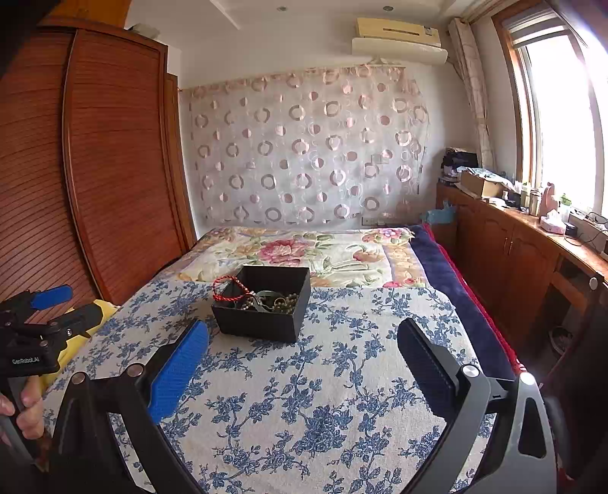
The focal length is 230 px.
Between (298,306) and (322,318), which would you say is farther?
(322,318)

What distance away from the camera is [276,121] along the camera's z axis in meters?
1.848

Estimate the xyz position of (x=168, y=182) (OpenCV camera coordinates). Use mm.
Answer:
(-820, -445, 1203)

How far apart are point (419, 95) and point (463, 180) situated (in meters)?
0.886

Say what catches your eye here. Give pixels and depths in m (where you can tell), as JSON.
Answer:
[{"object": "box", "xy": [262, 317], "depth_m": 0.309}, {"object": "red bracelet", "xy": [226, 289]}]

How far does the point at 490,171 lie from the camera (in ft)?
4.586

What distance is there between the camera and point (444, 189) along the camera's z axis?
5.780 feet

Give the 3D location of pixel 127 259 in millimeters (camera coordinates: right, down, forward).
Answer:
(-858, 15, 906)

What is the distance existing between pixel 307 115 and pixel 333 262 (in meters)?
1.436

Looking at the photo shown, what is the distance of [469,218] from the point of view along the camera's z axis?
4.605ft

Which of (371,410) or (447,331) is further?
(447,331)

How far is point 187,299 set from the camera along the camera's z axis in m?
0.440

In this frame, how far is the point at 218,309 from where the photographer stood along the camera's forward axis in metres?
0.323

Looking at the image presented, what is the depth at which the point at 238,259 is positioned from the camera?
1243 mm

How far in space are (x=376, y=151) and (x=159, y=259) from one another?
1894 mm

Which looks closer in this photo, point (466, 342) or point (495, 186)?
point (466, 342)

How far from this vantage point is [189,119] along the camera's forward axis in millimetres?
1865

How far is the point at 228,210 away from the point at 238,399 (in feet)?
7.331
